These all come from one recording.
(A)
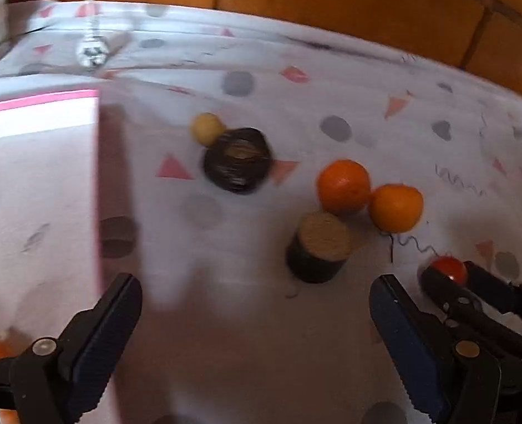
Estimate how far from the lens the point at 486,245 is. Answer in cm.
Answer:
25.4 cm
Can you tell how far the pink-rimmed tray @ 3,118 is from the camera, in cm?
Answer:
20.6 cm
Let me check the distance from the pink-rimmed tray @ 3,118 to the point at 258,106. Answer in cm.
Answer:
22.4 cm
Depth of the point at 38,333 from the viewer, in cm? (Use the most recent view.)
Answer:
14.0 cm
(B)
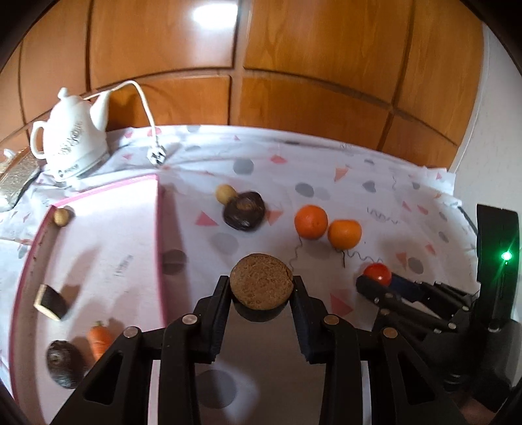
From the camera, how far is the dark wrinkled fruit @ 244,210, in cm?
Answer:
21.6 cm
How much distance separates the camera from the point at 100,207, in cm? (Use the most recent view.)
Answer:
21.3 cm
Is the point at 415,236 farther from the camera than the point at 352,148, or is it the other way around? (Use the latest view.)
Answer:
The point at 352,148
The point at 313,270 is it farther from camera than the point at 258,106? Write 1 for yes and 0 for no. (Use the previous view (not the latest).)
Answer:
0
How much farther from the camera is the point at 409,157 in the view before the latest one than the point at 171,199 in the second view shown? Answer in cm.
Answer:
6.6 cm
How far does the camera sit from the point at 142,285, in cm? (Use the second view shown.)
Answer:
15.3 cm
